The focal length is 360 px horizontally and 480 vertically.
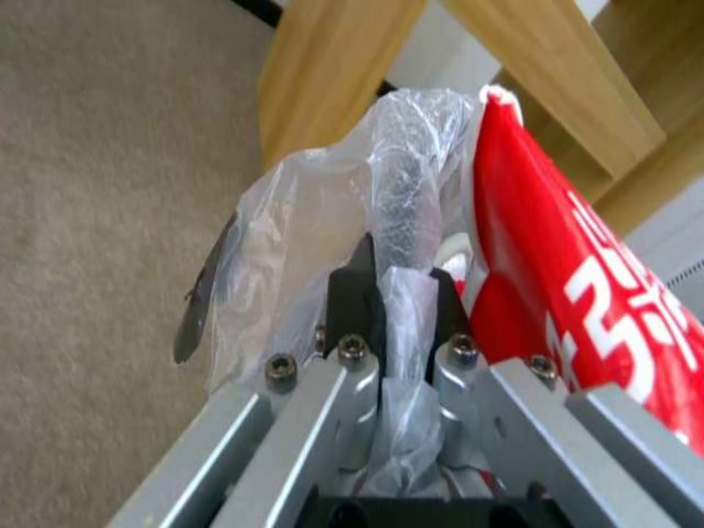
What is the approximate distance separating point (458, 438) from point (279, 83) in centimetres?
68.4

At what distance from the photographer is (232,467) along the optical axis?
7.4 cm

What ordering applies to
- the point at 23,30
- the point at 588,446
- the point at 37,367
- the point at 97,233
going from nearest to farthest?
the point at 588,446, the point at 37,367, the point at 97,233, the point at 23,30

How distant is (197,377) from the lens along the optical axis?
1.503 feet

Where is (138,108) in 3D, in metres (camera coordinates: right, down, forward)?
(-0.363, -0.198, 0.594)

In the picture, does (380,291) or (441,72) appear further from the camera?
(441,72)

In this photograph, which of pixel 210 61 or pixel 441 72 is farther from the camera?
pixel 441 72

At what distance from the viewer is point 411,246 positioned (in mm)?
121

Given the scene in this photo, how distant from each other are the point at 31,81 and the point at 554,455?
70.5 cm

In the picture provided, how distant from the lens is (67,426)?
0.362 metres

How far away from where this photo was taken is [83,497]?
1.131 feet

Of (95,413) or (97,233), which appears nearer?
(95,413)

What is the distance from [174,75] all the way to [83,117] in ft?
0.635

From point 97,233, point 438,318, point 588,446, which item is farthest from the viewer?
point 97,233

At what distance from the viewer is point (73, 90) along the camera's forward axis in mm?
538

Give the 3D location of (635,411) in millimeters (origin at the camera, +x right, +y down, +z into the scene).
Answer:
(61, 24, 75)

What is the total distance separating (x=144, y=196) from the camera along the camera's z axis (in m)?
0.528

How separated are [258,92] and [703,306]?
167.9 cm

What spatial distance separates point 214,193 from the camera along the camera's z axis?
0.607 m

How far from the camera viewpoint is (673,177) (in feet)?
2.256

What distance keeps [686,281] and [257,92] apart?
1.513m

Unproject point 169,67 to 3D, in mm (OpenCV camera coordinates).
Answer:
(-354, -285, 679)

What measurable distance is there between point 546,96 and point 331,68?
32.4 cm
